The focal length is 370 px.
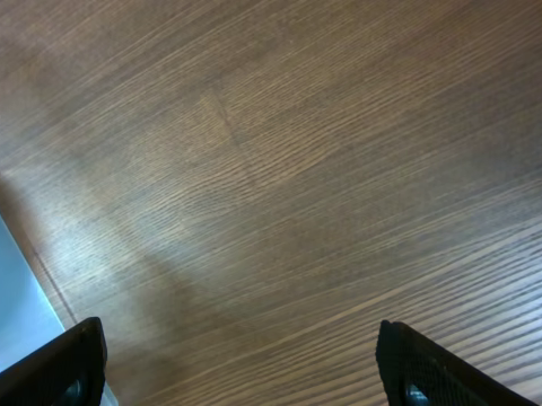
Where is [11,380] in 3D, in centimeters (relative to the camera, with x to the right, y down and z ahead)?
(-4.4, 3.0, 5.9)

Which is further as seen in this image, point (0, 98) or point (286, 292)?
point (0, 98)

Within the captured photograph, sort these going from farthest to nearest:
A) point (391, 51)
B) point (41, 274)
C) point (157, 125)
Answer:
1. point (41, 274)
2. point (157, 125)
3. point (391, 51)

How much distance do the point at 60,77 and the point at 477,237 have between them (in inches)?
15.22

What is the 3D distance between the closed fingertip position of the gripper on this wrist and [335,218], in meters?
0.22

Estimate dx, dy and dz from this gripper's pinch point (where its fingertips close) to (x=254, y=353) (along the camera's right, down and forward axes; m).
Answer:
(-0.009, 0.097, 0.225)

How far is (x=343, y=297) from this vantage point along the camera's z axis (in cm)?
30.7

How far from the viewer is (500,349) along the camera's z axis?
0.966 feet

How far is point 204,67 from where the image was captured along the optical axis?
1.023ft

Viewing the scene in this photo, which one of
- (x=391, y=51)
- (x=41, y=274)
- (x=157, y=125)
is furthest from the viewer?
(x=41, y=274)

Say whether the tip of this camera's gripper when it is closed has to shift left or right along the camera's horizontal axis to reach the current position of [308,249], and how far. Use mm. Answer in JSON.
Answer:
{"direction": "right", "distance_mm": 37}

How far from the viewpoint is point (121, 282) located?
33.2 cm

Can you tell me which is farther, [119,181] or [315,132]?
[119,181]

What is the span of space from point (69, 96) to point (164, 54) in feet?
0.33

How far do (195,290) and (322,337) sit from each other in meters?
0.12

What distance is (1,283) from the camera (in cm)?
30.0

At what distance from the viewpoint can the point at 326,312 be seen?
31.0 cm

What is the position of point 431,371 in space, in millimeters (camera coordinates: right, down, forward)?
(31, 32, 71)

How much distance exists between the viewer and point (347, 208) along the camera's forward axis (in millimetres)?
303

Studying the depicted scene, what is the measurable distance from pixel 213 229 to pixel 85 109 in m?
0.16

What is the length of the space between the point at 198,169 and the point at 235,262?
87mm

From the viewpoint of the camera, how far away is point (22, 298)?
1.030 ft

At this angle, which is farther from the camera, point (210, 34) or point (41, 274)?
point (41, 274)

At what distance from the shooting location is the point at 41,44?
33.0cm

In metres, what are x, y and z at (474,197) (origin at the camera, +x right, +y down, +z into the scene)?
(0.157, -0.004, 0.290)

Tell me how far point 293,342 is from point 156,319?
0.12m

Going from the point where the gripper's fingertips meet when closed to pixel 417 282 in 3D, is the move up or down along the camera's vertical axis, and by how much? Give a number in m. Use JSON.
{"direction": "down", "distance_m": 0.029}
